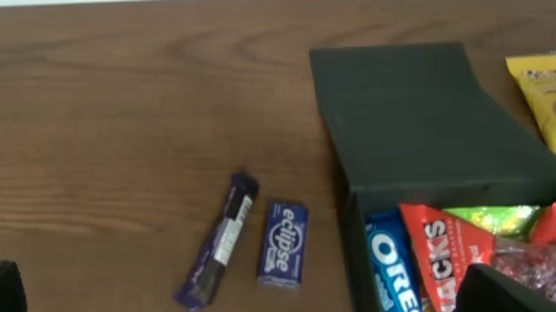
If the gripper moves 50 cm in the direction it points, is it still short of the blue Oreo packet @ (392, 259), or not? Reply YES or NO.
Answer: NO.
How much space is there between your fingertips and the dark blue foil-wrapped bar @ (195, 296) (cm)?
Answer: About 35.3 cm.
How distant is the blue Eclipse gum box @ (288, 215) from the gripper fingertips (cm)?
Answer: About 37.7 cm.
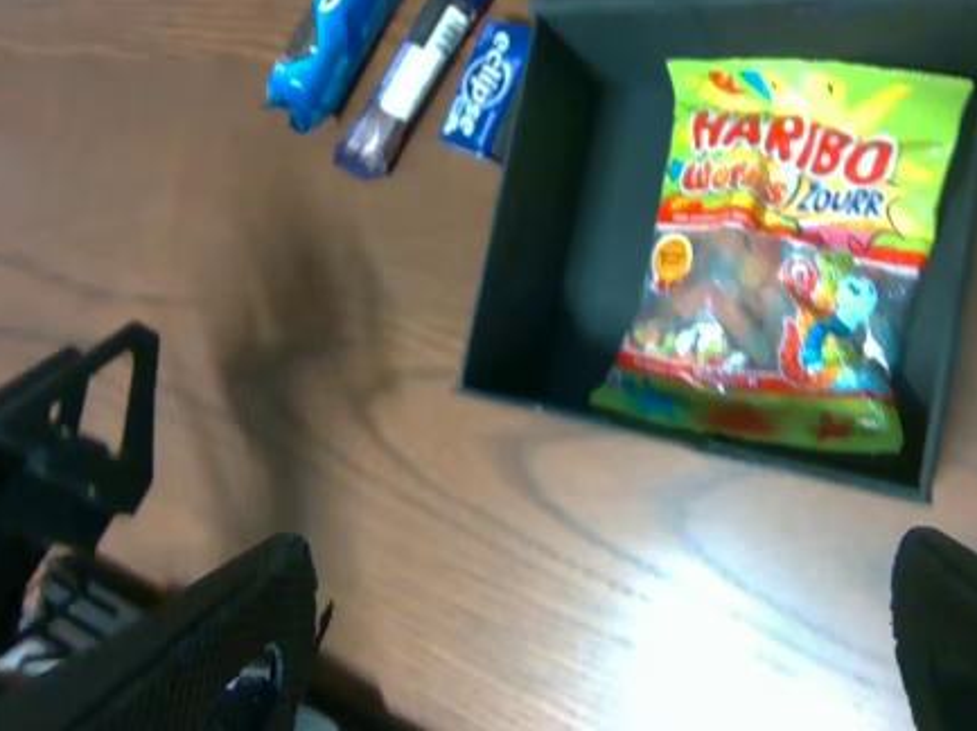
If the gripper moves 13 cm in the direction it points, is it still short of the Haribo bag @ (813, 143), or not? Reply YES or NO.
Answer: YES.
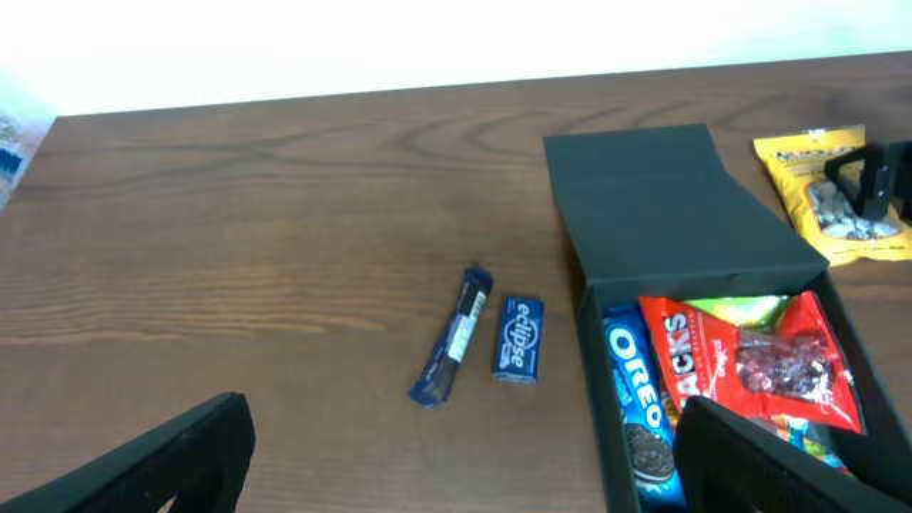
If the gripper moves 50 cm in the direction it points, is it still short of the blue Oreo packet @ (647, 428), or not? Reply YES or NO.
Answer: NO.
